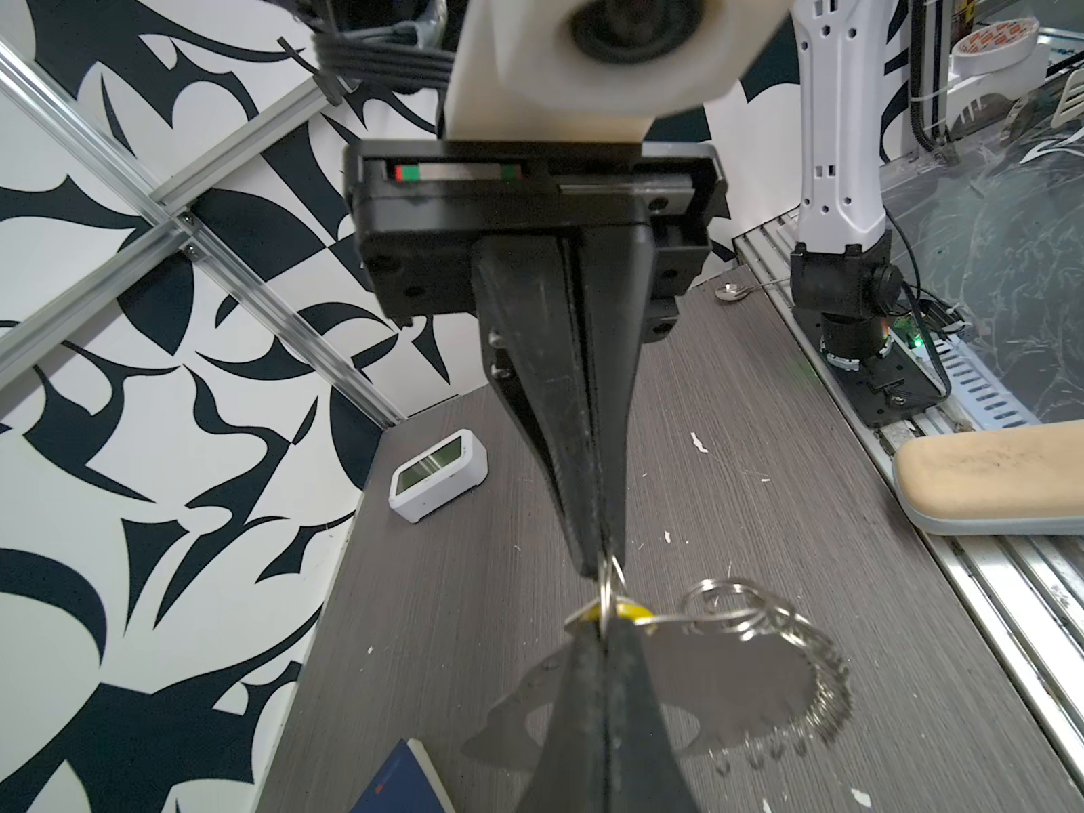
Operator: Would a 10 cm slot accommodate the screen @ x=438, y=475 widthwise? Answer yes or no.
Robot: Yes.
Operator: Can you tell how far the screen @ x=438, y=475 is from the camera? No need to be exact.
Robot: 63 cm.
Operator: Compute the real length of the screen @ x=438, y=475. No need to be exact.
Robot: 15 cm.
